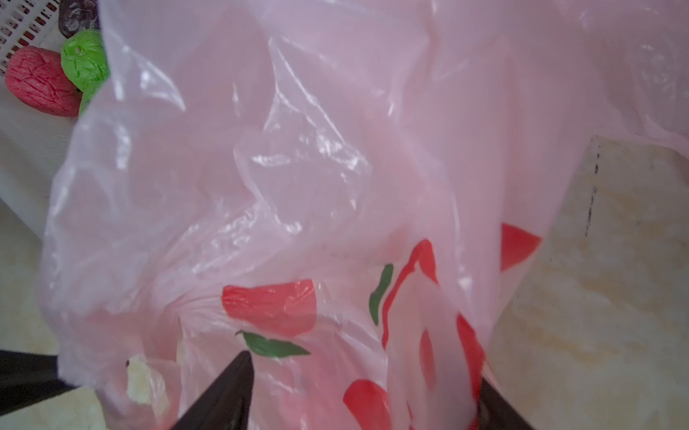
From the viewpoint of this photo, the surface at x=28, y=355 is 13 centimeters away.
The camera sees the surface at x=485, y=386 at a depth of 8 centimeters.
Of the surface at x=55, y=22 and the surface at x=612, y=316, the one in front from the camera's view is the surface at x=612, y=316.
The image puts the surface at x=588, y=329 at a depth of 21 centimeters.
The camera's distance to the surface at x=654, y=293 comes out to 21 centimeters.
